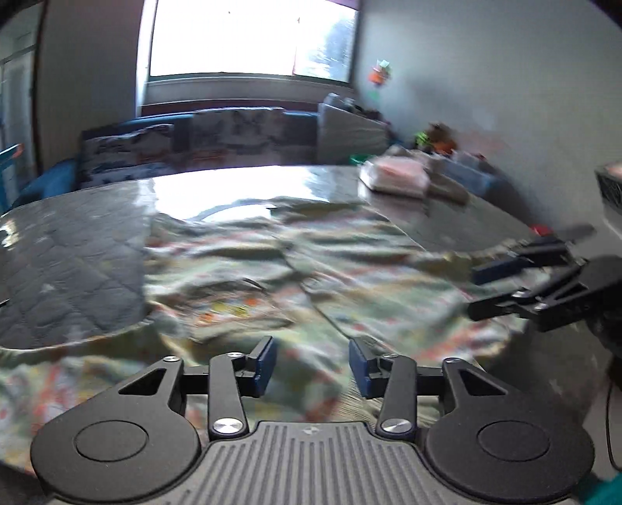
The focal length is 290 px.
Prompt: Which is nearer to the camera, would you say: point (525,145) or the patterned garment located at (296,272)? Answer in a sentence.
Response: The nearer one is the patterned garment located at (296,272).

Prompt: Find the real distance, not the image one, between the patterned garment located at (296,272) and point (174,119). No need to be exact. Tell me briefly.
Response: Somewhere around 1.8 m.

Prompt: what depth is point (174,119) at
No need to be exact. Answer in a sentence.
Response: It's roughly 1.5 m from the lens.

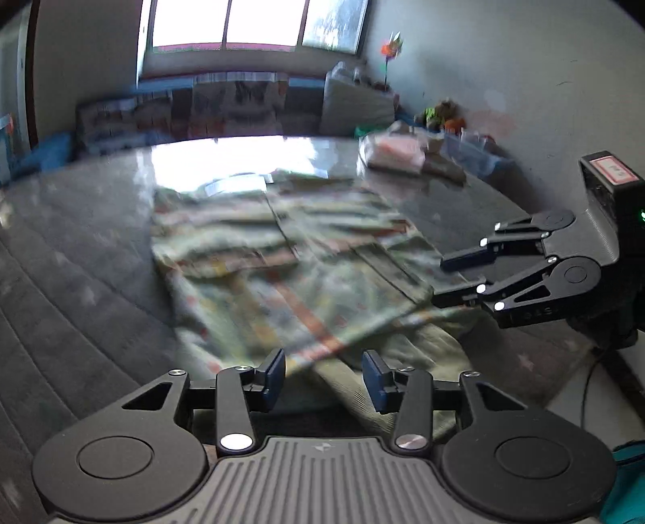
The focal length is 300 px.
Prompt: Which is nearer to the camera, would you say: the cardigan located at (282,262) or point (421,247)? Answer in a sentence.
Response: The nearer one is the cardigan located at (282,262).

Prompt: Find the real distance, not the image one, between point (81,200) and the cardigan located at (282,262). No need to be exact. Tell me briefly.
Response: Somewhere around 0.4 m.

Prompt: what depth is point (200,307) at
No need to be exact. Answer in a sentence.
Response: It's roughly 0.2 m from the lens.

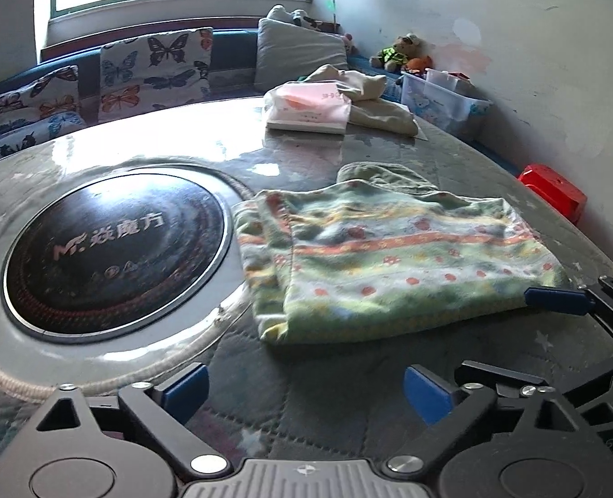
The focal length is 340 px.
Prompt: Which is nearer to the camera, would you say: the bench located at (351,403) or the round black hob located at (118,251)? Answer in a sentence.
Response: The nearer one is the bench.

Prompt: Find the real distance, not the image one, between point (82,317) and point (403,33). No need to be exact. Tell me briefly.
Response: Somewhere around 2.3 m.

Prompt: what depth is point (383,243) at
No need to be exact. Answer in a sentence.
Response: It's roughly 0.3 m from the lens.

